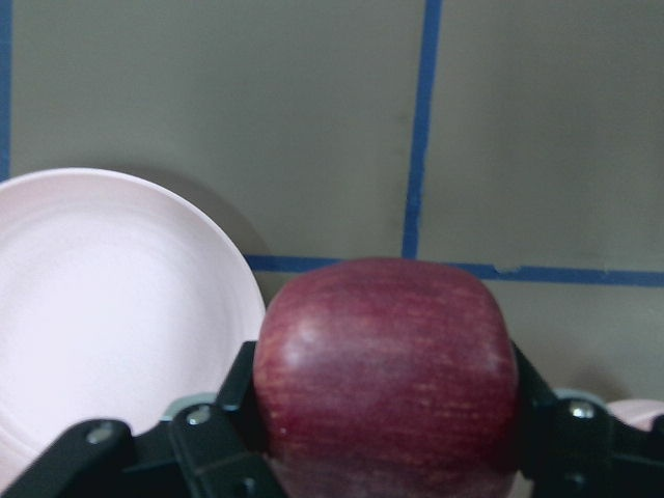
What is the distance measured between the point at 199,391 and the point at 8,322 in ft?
0.385

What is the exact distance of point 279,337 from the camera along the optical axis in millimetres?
124

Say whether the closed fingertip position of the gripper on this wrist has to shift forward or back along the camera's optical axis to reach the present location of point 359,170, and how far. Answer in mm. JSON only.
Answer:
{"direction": "forward", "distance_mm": 134}

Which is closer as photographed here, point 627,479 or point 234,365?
point 627,479

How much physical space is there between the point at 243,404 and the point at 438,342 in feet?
0.157

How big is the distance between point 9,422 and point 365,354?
27.4cm

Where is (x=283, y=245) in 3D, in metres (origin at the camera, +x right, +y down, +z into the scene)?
(-0.034, -0.001, 0.294)

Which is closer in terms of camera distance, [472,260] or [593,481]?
[593,481]

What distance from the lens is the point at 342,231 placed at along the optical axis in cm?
29.6

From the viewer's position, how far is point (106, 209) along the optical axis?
10.74 inches

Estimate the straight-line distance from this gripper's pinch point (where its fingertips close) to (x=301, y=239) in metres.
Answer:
0.147

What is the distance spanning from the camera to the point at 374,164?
29.3 cm

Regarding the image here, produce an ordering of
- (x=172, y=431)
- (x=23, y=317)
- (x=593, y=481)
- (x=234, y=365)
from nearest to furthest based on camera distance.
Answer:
(x=593, y=481), (x=172, y=431), (x=234, y=365), (x=23, y=317)

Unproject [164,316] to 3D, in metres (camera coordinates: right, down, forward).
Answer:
(-0.105, 0.041, 0.288)

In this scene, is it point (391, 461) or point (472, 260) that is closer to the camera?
point (391, 461)

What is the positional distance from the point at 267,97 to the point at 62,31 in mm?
120

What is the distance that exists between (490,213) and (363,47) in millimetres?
126

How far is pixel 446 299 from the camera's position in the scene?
0.124 metres

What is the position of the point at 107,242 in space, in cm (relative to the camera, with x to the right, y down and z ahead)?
(-13.5, -0.3, 28.0)

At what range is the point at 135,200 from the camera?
268 millimetres

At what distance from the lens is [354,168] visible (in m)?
0.293

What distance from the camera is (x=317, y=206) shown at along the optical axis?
11.56 inches

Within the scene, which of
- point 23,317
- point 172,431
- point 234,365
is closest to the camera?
point 172,431

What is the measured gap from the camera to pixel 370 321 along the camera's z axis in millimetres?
117

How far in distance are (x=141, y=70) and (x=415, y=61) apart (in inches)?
6.29

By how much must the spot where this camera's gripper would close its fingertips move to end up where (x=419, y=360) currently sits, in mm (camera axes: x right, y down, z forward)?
(7, -12, -47)

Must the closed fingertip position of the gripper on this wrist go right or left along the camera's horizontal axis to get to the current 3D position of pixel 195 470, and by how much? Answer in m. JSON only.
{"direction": "left", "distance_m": 0.038}
